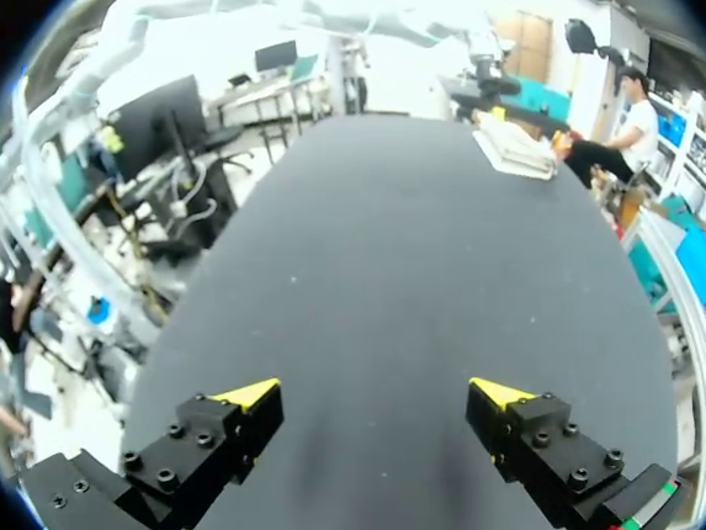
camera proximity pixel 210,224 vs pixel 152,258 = pixel 152,258
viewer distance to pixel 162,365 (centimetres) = 21.8
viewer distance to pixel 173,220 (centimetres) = 107.3
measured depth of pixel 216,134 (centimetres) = 211.7
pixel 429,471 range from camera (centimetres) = 14.6
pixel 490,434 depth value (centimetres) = 7.1
